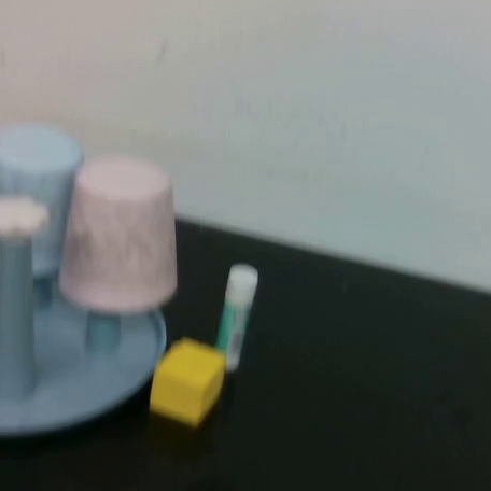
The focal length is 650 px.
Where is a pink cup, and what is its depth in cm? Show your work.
Location: (117, 233)
Endpoints: (112, 314), (137, 158)
Span in pixels = √((137 - 112)² + (314 - 158)²) = 158 px
Actual span ≈ 9.2 cm
Depth = focal length × actual span / span in pixels = 650 × 9.2 / 158 = 37.8 cm
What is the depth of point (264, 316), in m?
0.483
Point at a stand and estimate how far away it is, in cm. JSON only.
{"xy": [96, 367], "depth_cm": 39.4}
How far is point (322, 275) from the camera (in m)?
0.552
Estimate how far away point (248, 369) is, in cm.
42.9
